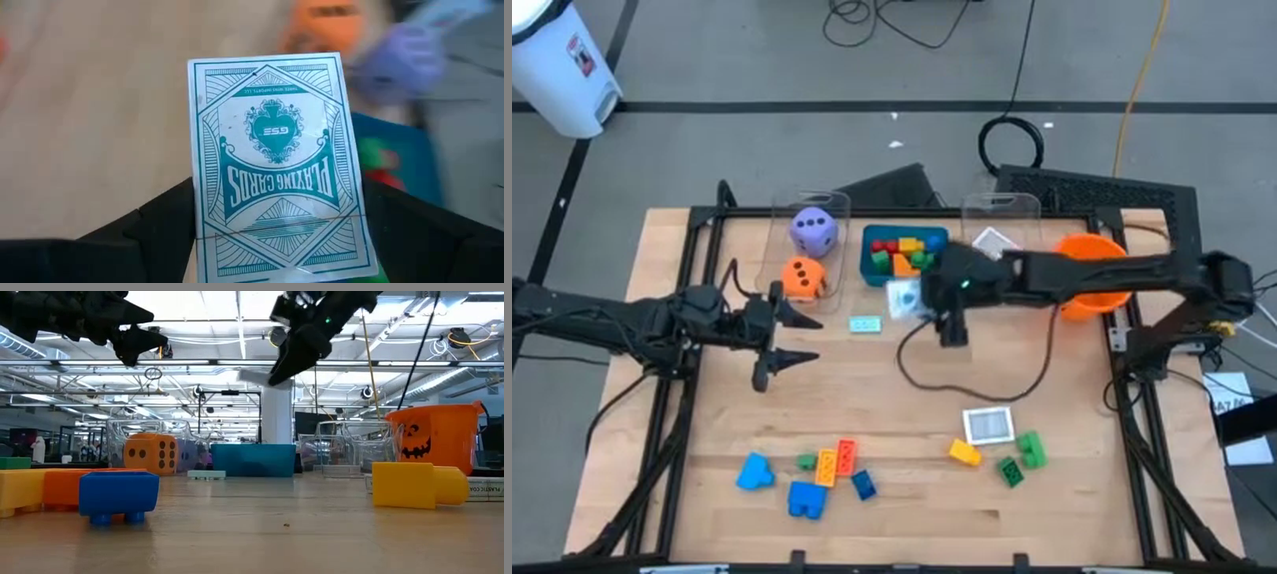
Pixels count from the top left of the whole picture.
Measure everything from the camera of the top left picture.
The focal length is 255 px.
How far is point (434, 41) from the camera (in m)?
0.325
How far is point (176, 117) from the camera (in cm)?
27.3
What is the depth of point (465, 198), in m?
0.355
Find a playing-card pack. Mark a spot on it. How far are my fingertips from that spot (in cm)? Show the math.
Where the fingertips would meet: at (278, 186), depth ≈ 10.9 cm
Playing-card pack: at (277, 169), depth ≈ 9.5 cm
Forward = object depth - fingertip depth = 9.5 - 10.9 = -1.4 cm
Right of the fingertips ≈ -0.1 cm
Down from the fingertips ≈ -0.8 cm
Total distance = √(forward² + right² + down²) = √((-1.4)² + (-0.1)² + (-0.8)²) = 1.6 cm
